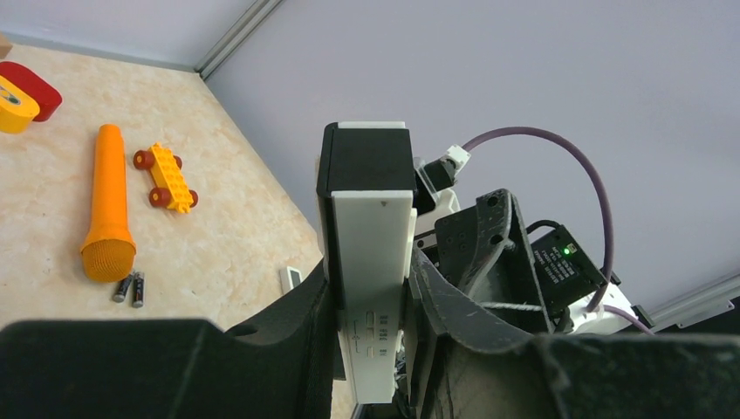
**Farther one, the spot at pixel (123, 164) or the spot at pixel (373, 34)?**
the spot at pixel (373, 34)

**Are the camera and the yellow toy car more than 28 cm apart? Write 1 for yes and 0 for no.**
1

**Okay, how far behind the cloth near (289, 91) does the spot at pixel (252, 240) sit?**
not visible

**Report the depth value at the batteries near (138, 291).**
approx. 42.4 cm

